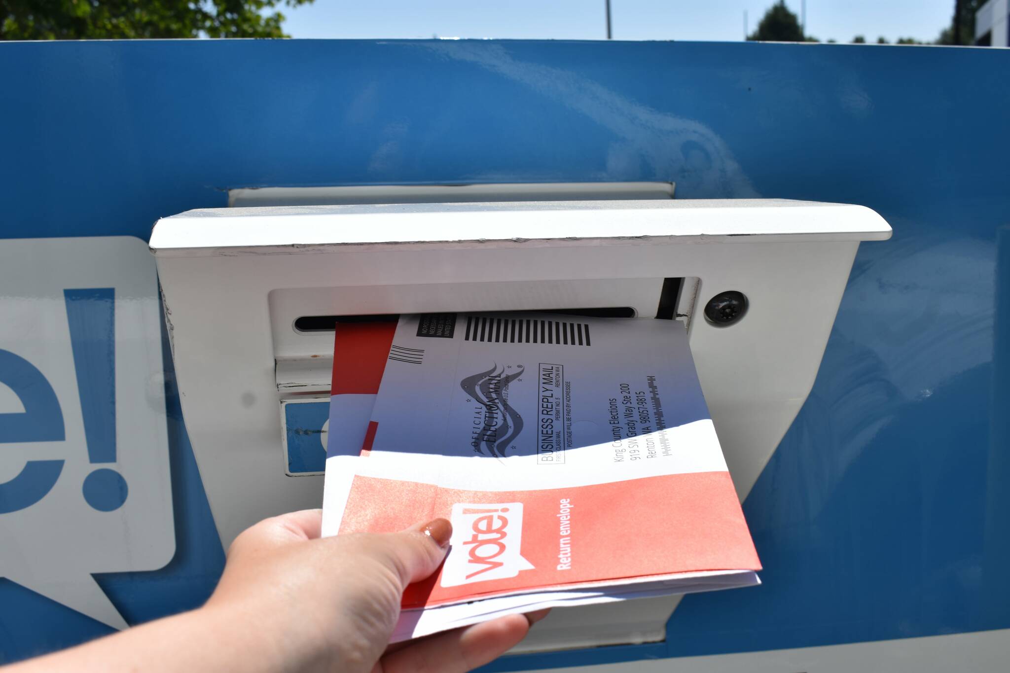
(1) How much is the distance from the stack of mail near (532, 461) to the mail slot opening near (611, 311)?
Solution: Approx. 9.6 cm
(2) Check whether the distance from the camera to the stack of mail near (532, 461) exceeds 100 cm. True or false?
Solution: False
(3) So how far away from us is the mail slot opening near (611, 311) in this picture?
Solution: Approx. 46.1 cm
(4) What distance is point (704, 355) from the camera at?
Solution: Approx. 45.5 cm
